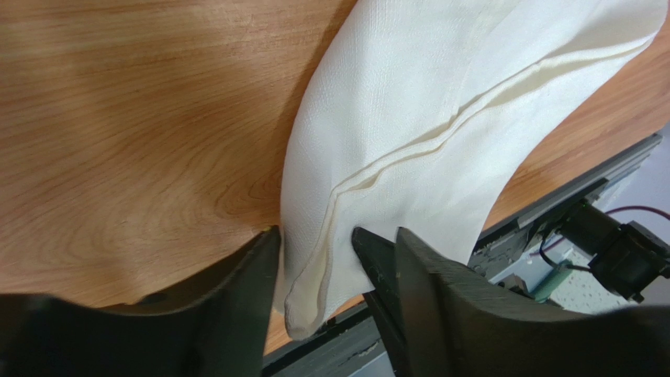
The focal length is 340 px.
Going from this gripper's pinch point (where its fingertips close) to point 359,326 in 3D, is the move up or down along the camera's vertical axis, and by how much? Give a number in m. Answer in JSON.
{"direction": "down", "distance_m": 0.115}

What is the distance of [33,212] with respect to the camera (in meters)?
0.107

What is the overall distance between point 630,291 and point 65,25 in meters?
0.583

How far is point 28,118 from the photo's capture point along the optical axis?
0.092m

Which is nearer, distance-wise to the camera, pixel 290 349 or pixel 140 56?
pixel 140 56

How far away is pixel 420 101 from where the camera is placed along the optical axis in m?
0.171

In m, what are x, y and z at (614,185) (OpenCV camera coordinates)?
(0.520, -0.013, 0.635)

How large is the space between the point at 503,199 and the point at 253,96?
0.994 feet

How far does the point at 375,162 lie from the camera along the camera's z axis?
0.175 meters

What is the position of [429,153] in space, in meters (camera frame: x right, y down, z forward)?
(0.052, -0.022, 0.197)

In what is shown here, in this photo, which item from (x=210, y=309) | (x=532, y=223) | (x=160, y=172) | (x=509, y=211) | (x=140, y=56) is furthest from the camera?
(x=532, y=223)

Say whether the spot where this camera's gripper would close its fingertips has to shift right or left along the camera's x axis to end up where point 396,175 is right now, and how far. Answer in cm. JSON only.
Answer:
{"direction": "right", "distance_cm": 3.2}

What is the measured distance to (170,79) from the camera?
10.6cm

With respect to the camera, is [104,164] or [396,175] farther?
[396,175]

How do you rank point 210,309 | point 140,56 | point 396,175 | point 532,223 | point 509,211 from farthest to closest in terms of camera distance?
point 532,223
point 509,211
point 396,175
point 140,56
point 210,309

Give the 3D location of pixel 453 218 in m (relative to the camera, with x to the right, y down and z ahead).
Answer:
(0.089, 0.020, 0.264)

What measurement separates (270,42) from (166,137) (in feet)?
0.160

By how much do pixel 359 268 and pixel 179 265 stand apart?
3.76 inches

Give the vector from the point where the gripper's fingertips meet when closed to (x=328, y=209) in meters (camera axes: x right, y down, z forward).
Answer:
(-0.004, -0.011, 0.012)

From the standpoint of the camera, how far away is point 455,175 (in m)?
0.228

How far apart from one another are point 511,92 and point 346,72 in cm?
12.7

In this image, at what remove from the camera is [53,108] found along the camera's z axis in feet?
0.306

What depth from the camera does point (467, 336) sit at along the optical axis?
0.217ft

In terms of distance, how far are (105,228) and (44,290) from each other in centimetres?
3.4

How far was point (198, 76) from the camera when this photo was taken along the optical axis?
0.110 m

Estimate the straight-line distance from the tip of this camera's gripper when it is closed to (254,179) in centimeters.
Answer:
4.4

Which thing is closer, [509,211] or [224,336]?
[224,336]
